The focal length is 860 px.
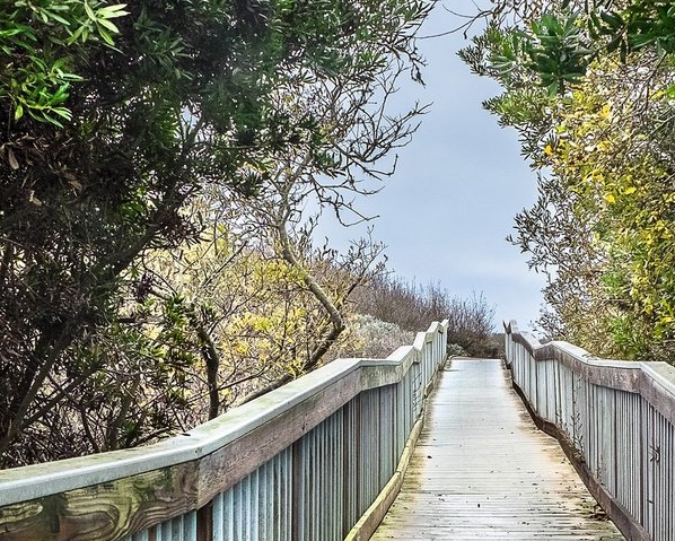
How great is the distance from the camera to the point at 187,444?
7.97 ft

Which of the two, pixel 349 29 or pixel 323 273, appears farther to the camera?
pixel 323 273

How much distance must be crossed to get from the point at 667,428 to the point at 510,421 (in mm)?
8067

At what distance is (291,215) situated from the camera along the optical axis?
9.29 meters

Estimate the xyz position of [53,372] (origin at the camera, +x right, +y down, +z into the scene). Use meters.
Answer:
(-1.29, 0.47, 4.20)

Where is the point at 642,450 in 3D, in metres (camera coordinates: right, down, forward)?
(1.64, 0.97, 4.45)

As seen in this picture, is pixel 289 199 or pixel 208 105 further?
pixel 289 199

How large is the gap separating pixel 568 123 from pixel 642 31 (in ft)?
16.2

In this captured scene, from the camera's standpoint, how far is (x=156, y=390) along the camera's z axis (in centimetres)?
490

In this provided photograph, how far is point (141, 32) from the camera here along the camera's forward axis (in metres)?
3.49

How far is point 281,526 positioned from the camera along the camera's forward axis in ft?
11.2

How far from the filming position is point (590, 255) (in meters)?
10.9

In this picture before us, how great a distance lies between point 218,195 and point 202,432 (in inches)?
134

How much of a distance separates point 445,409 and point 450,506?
22.2 ft

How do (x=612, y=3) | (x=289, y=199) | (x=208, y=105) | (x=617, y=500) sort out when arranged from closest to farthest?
1. (x=612, y=3)
2. (x=208, y=105)
3. (x=617, y=500)
4. (x=289, y=199)

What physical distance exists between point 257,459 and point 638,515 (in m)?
2.70

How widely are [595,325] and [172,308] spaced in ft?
20.5

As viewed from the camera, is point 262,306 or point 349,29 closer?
point 349,29

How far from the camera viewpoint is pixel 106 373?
4.46 m

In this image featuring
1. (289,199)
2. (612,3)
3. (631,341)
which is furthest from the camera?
(289,199)

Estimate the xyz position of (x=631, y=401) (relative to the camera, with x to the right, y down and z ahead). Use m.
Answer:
(1.68, 0.75, 4.75)

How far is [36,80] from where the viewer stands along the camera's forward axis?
2641 mm

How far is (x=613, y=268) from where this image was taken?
8.35 metres
